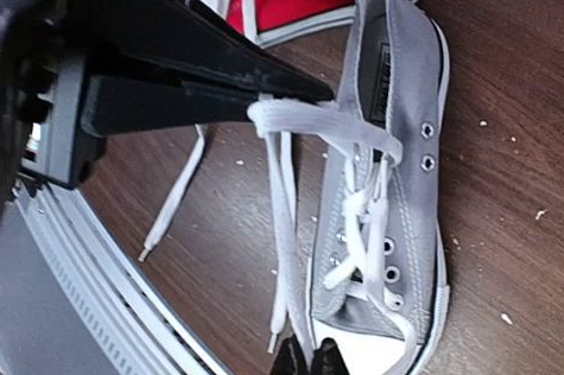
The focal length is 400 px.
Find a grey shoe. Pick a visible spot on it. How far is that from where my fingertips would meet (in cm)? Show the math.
Where the fingertips would meet: pixel (310, 353), depth: about 9.2 cm
Grey shoe: pixel (378, 288), depth: about 20.3 cm
Ahead = object depth - fingertip depth = 20.3 - 9.2 = 11.1 cm
Right of the fingertips: about 3.8 cm
Down from the fingertips: about 2.6 cm
Total distance = sqrt(ahead^2 + right^2 + down^2) = sqrt(11.1^2 + 3.8^2 + 2.6^2) = 12.0 cm
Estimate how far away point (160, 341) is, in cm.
33.7
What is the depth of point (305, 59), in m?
0.295
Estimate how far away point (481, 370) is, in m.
0.215
